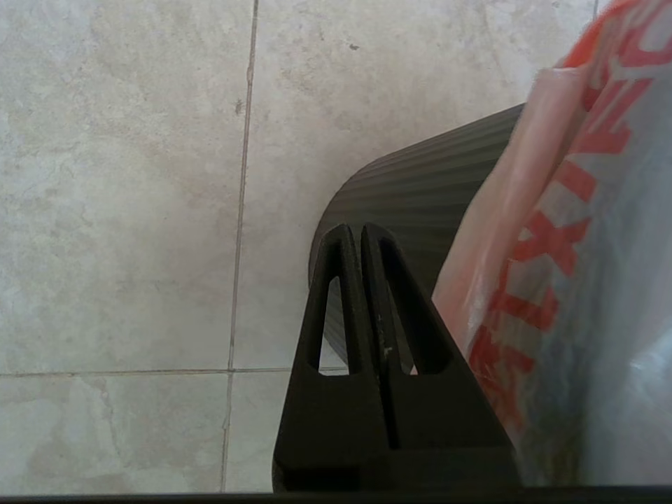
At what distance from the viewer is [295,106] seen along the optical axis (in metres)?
0.341

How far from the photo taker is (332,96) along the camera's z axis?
0.350 meters

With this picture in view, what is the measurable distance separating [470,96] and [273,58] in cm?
17.0

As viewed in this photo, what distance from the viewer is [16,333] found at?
0.290 m

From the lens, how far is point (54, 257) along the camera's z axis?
29.4cm

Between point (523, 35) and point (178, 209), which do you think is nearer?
point (178, 209)

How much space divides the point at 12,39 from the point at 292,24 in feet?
0.600

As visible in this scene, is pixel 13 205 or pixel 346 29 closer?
pixel 13 205

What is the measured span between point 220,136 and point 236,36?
7.1 cm

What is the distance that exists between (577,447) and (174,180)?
11.61 inches

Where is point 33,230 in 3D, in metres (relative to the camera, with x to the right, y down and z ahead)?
(-0.197, -0.014, 0.288)

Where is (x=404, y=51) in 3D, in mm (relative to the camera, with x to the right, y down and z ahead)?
(54, -160, 367)

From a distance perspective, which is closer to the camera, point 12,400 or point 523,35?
point 12,400

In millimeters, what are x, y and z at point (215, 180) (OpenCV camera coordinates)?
(-87, -51, 326)

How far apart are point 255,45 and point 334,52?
0.060 metres

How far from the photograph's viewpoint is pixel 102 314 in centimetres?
30.7

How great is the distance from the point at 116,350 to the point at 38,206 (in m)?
0.110

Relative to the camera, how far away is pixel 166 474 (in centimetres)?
33.3

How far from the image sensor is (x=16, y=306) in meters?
0.289

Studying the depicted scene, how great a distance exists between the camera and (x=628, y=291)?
0.249 ft

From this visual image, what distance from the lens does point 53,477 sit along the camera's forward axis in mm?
306
